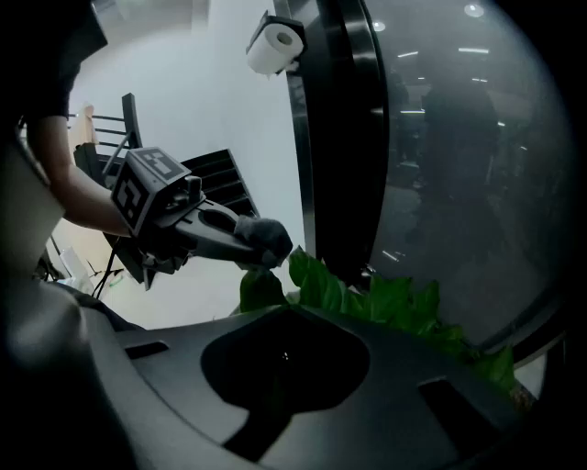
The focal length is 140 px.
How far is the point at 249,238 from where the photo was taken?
0.540ft

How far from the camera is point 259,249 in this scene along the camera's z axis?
0.172 metres

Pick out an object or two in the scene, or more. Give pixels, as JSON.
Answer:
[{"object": "leaf", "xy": [261, 289]}, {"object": "white paper roll", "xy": [276, 47]}, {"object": "black stair rail", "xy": [212, 175]}]
